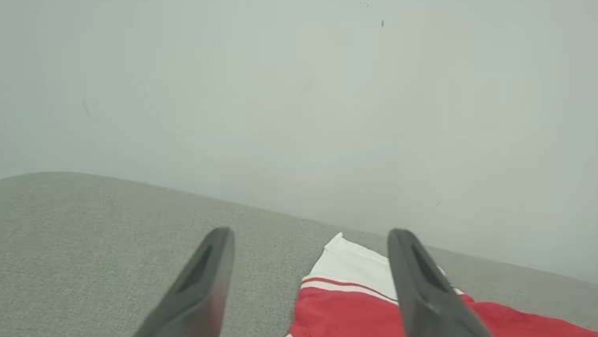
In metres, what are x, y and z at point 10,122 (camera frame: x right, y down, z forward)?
(-0.461, -0.074, 0.620)

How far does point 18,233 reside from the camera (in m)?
0.328

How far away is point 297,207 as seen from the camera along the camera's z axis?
67.2 centimetres

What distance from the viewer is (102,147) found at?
634 millimetres

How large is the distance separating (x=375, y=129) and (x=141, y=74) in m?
0.370

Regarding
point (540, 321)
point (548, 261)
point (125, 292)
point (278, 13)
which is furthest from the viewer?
point (548, 261)

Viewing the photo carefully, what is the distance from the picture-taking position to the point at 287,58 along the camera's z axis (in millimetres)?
605

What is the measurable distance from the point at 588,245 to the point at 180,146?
0.763 meters

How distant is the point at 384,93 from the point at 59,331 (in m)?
0.532

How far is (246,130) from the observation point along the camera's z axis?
0.633 meters

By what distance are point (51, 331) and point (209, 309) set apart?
222 millimetres

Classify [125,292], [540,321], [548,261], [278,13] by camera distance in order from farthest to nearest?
[548,261] > [278,13] > [540,321] > [125,292]

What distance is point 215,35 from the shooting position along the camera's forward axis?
59.2cm

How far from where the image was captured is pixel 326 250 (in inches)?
15.95

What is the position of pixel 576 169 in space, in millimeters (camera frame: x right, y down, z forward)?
(479, 1, 658)

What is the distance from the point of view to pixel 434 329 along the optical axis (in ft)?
0.248

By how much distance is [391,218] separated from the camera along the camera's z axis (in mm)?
681

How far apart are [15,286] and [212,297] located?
0.879 feet

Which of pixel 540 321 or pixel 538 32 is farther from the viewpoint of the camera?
pixel 538 32

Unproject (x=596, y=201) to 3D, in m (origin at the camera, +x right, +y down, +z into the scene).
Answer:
(0.533, 0.057, 0.676)

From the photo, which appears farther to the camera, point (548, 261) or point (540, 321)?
point (548, 261)

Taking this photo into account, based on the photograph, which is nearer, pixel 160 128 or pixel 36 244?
pixel 36 244

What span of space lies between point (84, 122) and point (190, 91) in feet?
0.587
